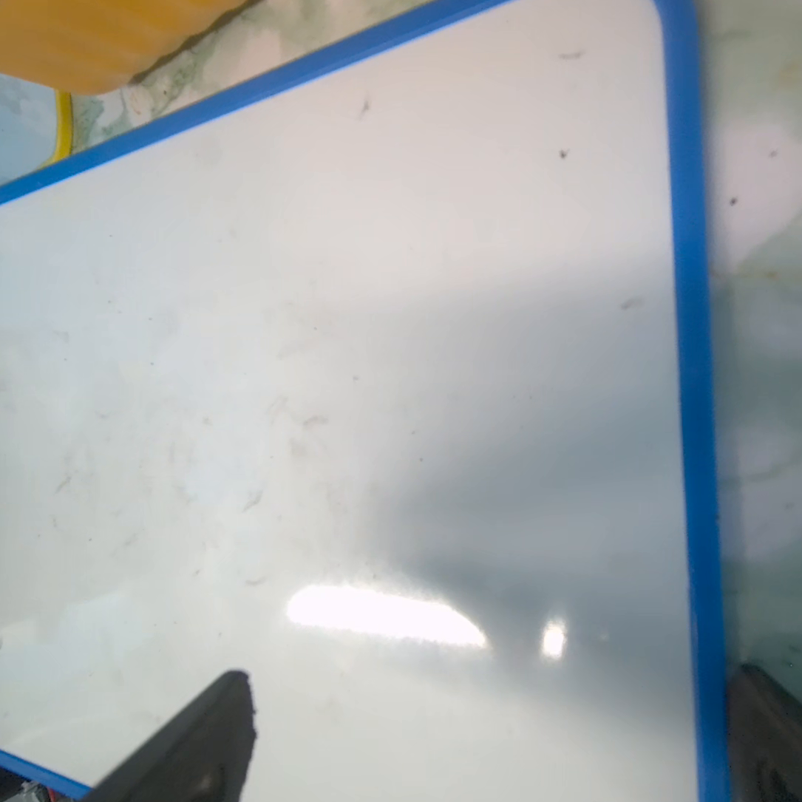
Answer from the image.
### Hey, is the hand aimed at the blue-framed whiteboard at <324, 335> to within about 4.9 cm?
no

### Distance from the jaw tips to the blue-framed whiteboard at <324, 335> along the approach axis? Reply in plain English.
The forward distance from the fingertips along the gripper's axis to the blue-framed whiteboard at <324, 335> is 7.7 cm.

